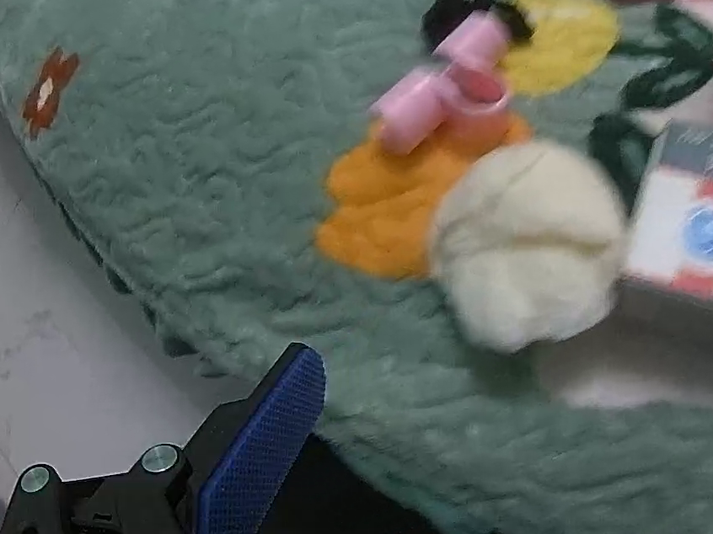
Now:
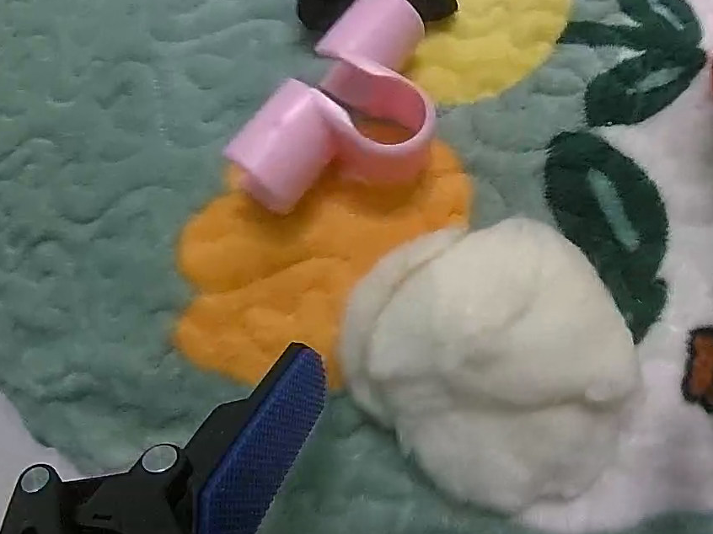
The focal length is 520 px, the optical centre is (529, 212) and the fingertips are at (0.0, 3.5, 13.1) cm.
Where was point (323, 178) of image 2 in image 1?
[435, 133]
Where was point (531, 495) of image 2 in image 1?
[534, 332]
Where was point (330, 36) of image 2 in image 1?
[443, 44]
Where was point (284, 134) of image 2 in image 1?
[411, 98]
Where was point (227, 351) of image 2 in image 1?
[352, 247]
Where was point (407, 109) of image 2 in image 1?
[495, 91]
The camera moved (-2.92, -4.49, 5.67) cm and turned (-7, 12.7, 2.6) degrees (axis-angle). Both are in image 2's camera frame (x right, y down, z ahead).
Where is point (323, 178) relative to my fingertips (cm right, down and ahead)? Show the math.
Same point in image 1: (435, 133)
Lens distortion: small
Corrected for the turn = (435, 133) rotated by (7, -12.7, -2.6) degrees = (299, 66)
Disparity in y = 66 - 178 = -112 px
Pixels from centre = 66 - 212 = -146 px
Depth = (focal length · move down - pixels from centre · move ahead) / disparity = (520 · (-4.49) - (-146) · 5.67) / (-112) = (-2334.8 - (-827.82)) / (-112) = -1506.98 / (-112) = 13.5 cm
Right of the camera ≈ -5.6 cm
Down from the camera ≈ -0.9 cm
Offset = (right, down, depth) - fingertips = (-5.6, -0.9, 13.5) - (0.0, 3.5, 13.1) = (-5.6, -4.4, 0.4) cm
Would closing now pinch that exact spot? no
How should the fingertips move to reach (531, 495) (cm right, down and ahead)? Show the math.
Same point in image 1: (534, 332)
Lens distortion: too large to triangulate
Estimated depth ≈ 12.1 cm
Right of the camera ≈ 0.0 cm
Down from the camera ≈ 7.4 cm
Offset = (right, down, depth) - fingertips = (0.0, 7.4, 12.1) - (0.0, 3.5, 13.1) = (0.0, 3.9, -1.0) cm
Would closing now pinch that exact spot? no
